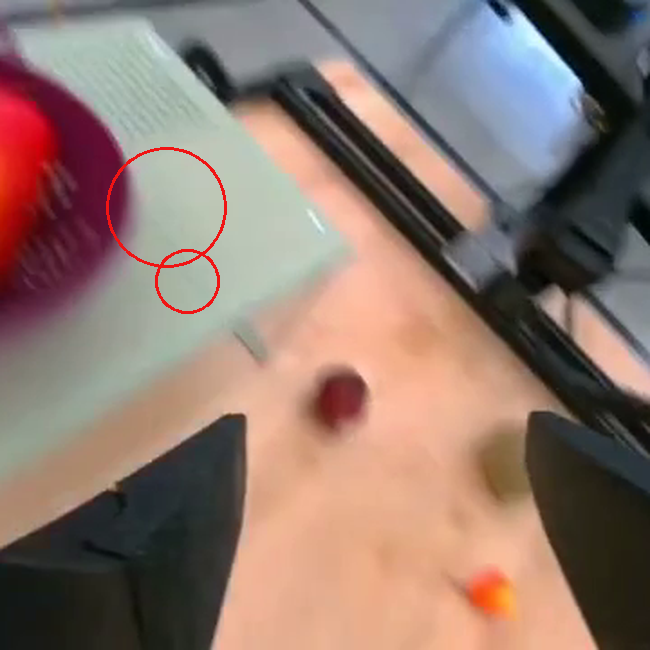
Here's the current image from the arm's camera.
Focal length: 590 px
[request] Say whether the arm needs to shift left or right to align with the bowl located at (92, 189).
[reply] Left.
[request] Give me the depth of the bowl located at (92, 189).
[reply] 249 mm.
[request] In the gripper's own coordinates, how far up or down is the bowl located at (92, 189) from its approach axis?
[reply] Up: 28 mm.
